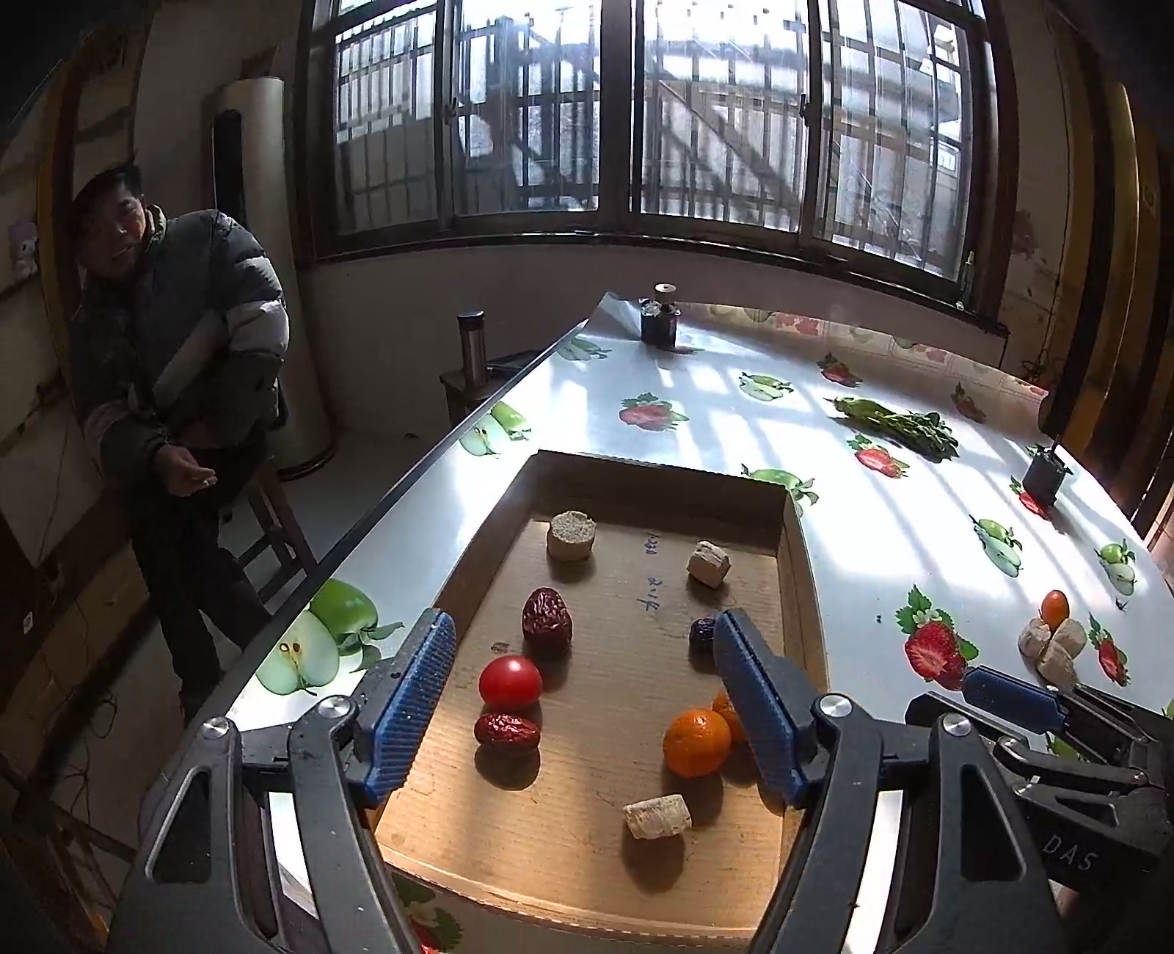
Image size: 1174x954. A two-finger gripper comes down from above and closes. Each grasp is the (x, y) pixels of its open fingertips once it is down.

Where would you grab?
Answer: [[457, 697], [569, 689]]

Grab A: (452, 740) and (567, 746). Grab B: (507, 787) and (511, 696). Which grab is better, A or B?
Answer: A

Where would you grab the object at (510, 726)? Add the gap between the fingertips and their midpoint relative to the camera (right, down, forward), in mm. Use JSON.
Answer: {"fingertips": [[468, 723], [552, 757]], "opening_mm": 47, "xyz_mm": [-38, 122, 199]}

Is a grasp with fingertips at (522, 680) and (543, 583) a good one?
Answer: No

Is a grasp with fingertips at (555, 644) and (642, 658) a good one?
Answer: No

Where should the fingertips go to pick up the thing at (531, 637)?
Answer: [[506, 629], [588, 629]]

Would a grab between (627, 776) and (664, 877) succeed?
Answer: Yes

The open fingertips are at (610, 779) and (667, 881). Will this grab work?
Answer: Yes

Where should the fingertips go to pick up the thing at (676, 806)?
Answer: [[643, 787], [663, 863]]

